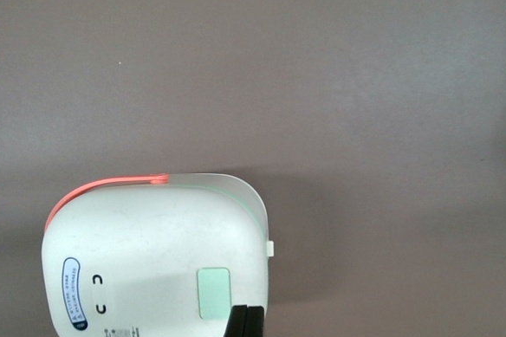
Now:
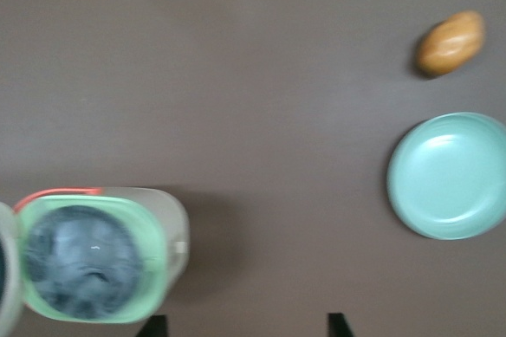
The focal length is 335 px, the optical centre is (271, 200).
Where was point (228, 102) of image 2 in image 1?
[313, 54]
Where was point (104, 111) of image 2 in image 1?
[150, 76]
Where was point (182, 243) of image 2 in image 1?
[271, 243]
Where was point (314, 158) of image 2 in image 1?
[427, 122]
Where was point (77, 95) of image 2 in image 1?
[114, 58]
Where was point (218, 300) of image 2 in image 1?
[306, 309]
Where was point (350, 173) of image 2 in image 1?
[475, 139]
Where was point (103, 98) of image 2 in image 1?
[148, 59]
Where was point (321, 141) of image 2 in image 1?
[437, 99]
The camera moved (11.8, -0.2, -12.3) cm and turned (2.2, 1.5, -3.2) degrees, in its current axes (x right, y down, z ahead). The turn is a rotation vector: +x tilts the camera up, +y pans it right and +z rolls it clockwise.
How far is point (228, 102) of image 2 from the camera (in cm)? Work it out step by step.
Match in image 1: (313, 54)
Lens distortion: small
Corrected for the turn = (313, 54) rotated by (-2.2, -1.5, 3.2) degrees = (311, 72)
Shift in x = 311 − 228 = 83 px
Pixels from centre = 311 − 271 = 40 px
Depth = (focal length × move right − pixels from centre × move ahead) / shift = (335 × 11.8 − 40 × (-12.3)) / 83 = (3953 − (-492)) / 83 = 4445 / 83 = 53.6 cm
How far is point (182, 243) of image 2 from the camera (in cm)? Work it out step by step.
Match in image 1: (271, 243)
Lens distortion: small
Corrected for the turn = (271, 243) rotated by (-2.2, -1.5, 3.2) degrees = (259, 256)
Shift in x = 259 − 182 = 77 px
Pixels from centre = 259 − 271 = -12 px
Depth = (focal length × move right − pixels from centre × move ahead) / shift = (335 × 11.8 − (-12) × (-12.3)) / 77 = (3953 − 147.6) / 77 = 3805.4 / 77 = 49.4 cm
